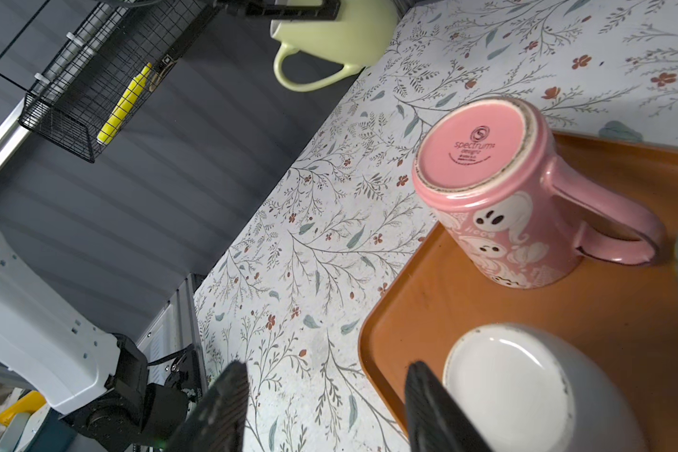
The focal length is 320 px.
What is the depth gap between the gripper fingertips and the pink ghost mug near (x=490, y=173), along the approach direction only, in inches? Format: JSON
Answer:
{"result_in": 4.3}
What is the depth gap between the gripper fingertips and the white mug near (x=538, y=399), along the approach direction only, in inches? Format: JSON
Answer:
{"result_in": 0.7}
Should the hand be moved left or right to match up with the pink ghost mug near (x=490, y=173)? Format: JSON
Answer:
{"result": "right"}
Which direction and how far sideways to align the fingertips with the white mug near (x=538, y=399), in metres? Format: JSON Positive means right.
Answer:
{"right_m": 0.088}
